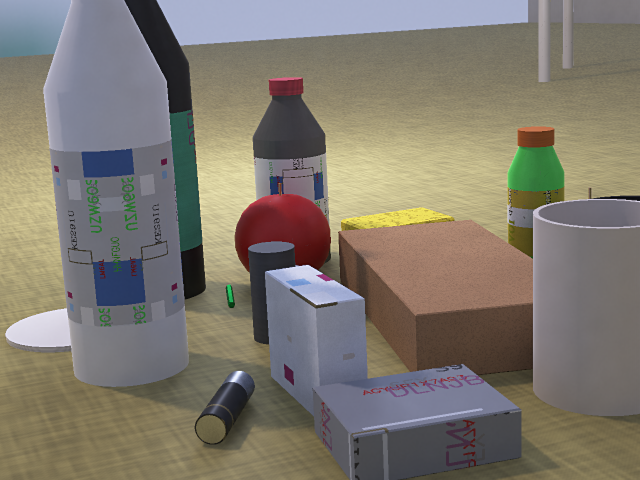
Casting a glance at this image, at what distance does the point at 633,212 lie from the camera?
2.032 feet

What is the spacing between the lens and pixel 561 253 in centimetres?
57.1

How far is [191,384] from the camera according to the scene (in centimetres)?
65.7

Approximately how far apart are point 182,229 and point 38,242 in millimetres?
298

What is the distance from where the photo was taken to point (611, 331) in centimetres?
56.8

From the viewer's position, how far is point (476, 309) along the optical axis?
0.638 metres

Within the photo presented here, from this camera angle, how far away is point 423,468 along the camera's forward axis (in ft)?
1.699

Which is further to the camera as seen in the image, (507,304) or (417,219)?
(417,219)

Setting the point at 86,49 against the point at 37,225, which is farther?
the point at 37,225

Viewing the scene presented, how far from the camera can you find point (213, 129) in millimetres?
1899

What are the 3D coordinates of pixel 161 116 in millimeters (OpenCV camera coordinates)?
(-98, -76, 644)

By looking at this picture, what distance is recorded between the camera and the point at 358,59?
3577 mm

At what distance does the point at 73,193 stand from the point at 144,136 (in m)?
0.056

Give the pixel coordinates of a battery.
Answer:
[224,408]

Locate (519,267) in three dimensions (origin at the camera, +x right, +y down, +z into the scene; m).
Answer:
(0.139, 0.019, 0.725)

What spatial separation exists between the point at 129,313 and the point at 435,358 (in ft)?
0.628

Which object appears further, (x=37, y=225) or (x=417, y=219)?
(x=37, y=225)

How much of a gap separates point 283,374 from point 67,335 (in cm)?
19.7
